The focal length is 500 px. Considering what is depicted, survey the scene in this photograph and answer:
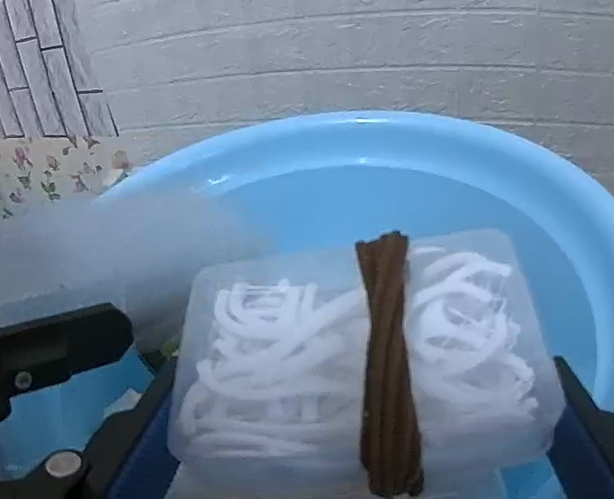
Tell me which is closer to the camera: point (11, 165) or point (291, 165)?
point (291, 165)

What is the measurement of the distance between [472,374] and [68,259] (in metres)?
0.126

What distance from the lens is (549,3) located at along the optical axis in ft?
1.612

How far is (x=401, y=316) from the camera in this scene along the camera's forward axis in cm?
9.6

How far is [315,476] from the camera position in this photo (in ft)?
0.290

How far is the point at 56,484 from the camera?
6.7 cm

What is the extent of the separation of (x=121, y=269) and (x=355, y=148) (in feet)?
0.510

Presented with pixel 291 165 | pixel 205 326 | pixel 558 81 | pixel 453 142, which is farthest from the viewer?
pixel 558 81

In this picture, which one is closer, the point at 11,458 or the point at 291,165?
the point at 11,458

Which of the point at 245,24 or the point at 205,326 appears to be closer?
the point at 205,326

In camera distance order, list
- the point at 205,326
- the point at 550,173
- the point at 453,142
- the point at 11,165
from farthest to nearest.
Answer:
the point at 11,165 → the point at 453,142 → the point at 550,173 → the point at 205,326

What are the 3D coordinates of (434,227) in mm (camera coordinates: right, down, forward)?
(66, -11, 255)

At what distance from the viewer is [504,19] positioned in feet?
1.723

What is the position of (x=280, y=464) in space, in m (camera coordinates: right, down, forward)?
(-0.006, 0.040, 0.089)

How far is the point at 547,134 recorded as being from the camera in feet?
1.973

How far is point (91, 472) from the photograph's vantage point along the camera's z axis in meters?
0.072

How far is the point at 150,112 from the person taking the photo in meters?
0.795

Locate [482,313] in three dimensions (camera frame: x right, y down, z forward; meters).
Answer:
(0.035, 0.013, 0.097)

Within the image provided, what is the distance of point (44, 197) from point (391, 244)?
1152mm

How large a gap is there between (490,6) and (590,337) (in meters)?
0.502

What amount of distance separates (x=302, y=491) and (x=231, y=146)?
0.212 metres

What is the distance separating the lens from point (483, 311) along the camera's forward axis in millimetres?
97

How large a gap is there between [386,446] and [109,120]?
2.900 ft
